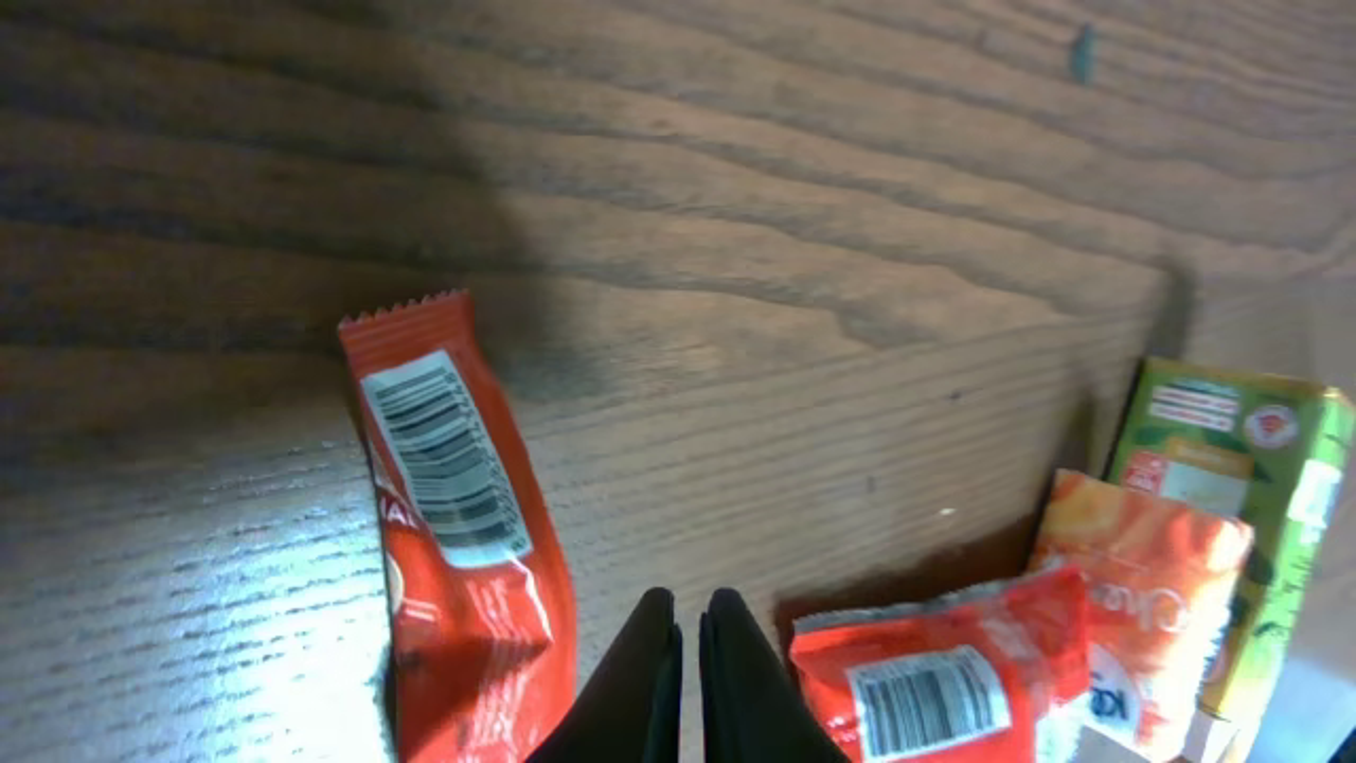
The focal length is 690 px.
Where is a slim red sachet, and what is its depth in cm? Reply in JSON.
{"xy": [477, 575], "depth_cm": 11.0}
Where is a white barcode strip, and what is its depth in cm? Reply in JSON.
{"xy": [420, 403], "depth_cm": 10.0}
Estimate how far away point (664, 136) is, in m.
0.129
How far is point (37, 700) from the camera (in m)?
0.094
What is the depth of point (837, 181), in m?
0.154
